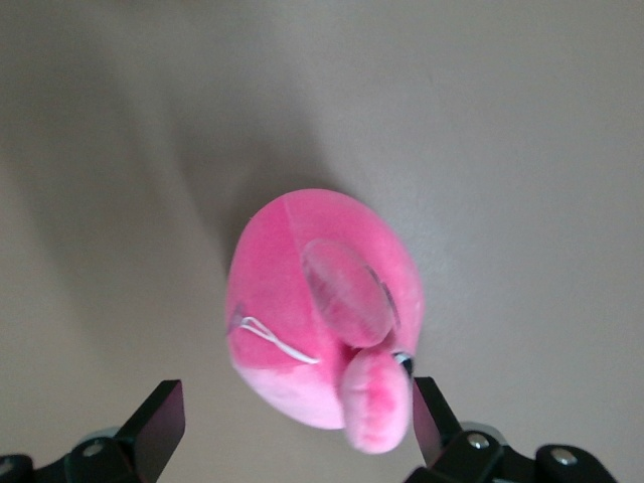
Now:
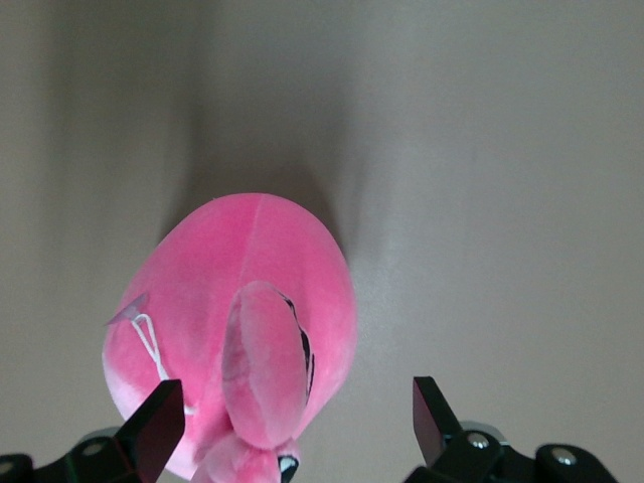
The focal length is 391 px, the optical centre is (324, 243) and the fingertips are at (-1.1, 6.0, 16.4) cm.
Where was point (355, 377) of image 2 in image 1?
[435, 303]
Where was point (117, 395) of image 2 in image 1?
[259, 383]
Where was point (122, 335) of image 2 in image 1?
[240, 340]
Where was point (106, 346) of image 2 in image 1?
[234, 357]
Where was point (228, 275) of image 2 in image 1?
[290, 256]
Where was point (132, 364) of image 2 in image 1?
[258, 355]
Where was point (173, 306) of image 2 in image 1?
[264, 299]
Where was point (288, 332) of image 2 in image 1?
[348, 257]
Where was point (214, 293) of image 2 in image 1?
[288, 273]
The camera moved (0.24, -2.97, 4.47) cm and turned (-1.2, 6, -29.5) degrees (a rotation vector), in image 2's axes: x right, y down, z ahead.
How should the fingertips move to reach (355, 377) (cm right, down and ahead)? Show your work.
In image 1: (435, 303)
Lens distortion: small
With the camera's turn undone = (435, 303) rotated by (1.2, -6, 29.5) degrees = (353, 330)
Disparity in y = 330 − 377 = -47 px
Pixels from centre = 330 − 243 = 87 px
Depth = (focal length × move down − pixels from centre × move ahead) ÷ disparity = (391 × (-2.97) − 87 × 4.47) ÷ (-47) = (-1161.27 − 388.89) ÷ (-47) = -1550.16 ÷ (-47) = 33.0 cm
Right of the camera = (x − centre x) × depth ÷ focal length = (355 − 324) × 33.0 ÷ 391 = 2.6 cm
Down from the camera = (y − centre y) × depth ÷ focal length = (377 − 243) × 33.0 ÷ 391 = 11.3 cm
From the fingertips = (right, down, depth) − fingertips = (2.6, 11.3, 33.0) − (-1.1, 6.0, 16.4) = (3.7, 5.3, 16.6) cm
Is that point where the fingertips would close? no
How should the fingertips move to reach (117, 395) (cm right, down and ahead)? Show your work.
In image 1: (259, 383)
Lens distortion: small
With the camera's turn undone = (259, 383) rotated by (1.2, -6, 29.5) degrees = (158, 317)
Disparity in y = 317 − 395 = -78 px
Pixels from centre = 317 − 243 = 74 px
Depth = (focal length × move down − pixels from centre × move ahead) ÷ disparity = (391 × (-2.97) − 74 × 4.47) ÷ (-78) = (-1161.27 − 330.78) ÷ (-78) = -1492.05 ÷ (-78) = 19.1 cm
Right of the camera ≈ -10.3 cm
Down from the camera ≈ 7.6 cm
From the fingertips = (right, down, depth) − fingertips = (-10.3, 7.6, 19.1) − (-1.1, 6.0, 16.4) = (-9.2, 1.6, 2.7) cm
Is that point where the fingertips would close? no
